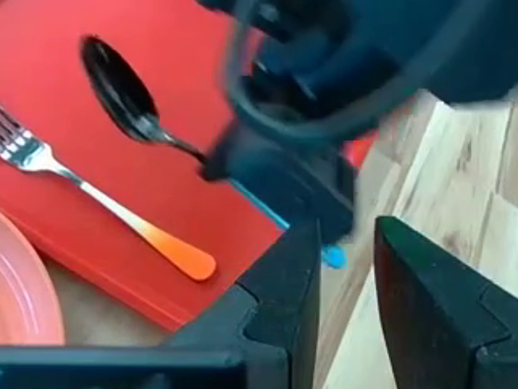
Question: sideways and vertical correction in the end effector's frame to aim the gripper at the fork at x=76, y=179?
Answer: Left by 17.3 cm, down by 9.0 cm.

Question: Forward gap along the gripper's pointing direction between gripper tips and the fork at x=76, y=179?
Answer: ~24.3 cm.

